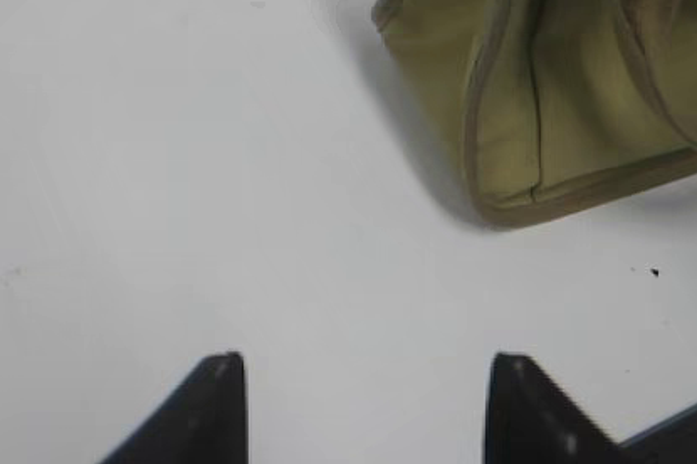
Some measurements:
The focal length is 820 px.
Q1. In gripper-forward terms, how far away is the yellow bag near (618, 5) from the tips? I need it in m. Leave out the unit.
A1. 0.220

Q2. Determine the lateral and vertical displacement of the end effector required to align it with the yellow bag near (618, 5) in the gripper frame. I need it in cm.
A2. right: 9.8, up: 3.0

